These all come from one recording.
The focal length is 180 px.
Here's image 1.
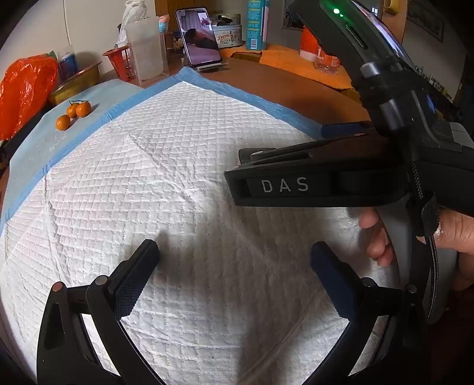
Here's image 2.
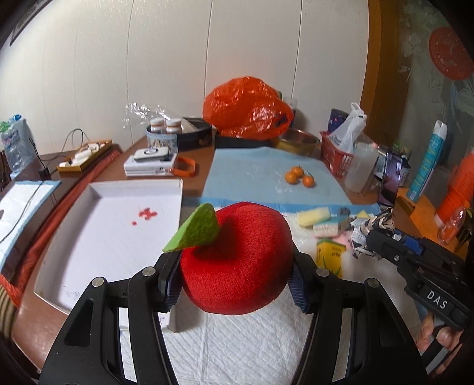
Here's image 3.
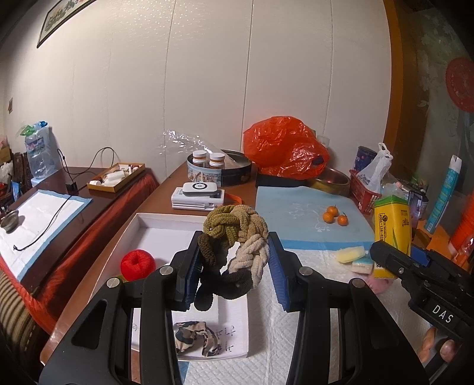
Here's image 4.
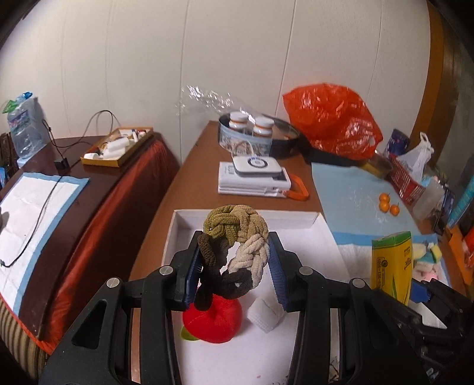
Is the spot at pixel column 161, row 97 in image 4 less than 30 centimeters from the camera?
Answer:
no
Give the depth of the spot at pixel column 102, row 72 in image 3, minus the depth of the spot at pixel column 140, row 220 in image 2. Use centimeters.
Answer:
34.8 centimeters
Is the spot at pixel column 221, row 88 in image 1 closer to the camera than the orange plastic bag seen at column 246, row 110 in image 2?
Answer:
yes
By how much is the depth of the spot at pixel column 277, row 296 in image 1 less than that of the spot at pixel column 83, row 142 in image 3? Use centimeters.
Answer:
79.1 centimeters
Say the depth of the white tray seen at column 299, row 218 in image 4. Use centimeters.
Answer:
30.4 centimeters
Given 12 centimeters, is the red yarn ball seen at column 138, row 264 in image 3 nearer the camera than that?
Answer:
no
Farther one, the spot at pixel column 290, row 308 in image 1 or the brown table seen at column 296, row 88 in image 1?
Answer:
the brown table seen at column 296, row 88 in image 1
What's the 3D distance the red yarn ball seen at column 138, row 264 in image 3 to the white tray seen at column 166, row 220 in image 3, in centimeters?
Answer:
16.1 centimeters
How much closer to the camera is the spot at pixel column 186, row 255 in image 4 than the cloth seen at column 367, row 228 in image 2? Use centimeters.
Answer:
5.0 centimeters
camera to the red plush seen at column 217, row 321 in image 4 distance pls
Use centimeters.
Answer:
15.1 centimeters
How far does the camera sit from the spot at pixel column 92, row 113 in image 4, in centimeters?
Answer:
66.8 centimeters
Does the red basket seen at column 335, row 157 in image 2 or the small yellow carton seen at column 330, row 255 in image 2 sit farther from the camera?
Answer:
the red basket
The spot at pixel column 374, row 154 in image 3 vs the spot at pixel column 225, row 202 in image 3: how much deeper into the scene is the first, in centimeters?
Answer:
13.1 centimeters
